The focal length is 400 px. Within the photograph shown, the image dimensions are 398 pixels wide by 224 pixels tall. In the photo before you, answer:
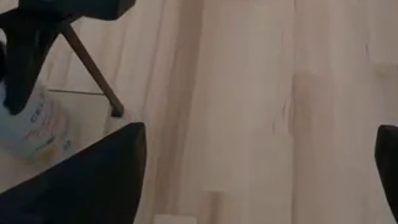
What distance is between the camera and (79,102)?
0.403m

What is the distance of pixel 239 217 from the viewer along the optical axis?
400 mm

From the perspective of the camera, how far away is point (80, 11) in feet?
0.693

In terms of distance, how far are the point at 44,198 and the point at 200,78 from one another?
1.289 ft

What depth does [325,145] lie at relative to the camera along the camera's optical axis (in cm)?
41.8

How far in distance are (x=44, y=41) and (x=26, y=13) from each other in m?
0.022

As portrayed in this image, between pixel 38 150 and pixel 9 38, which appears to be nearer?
pixel 9 38

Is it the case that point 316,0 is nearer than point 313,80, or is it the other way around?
point 313,80

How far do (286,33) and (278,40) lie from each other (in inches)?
0.49

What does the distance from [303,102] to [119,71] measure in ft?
0.696

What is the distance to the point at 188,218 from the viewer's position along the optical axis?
15.89 inches

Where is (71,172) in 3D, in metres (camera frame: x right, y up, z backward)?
(-0.023, -0.011, -0.075)

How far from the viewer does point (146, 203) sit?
41.1cm

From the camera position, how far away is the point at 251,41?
1.527 ft

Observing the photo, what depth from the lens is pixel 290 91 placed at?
17.36 inches

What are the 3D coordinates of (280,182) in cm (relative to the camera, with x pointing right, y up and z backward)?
(8.3, -7.2, -40.8)
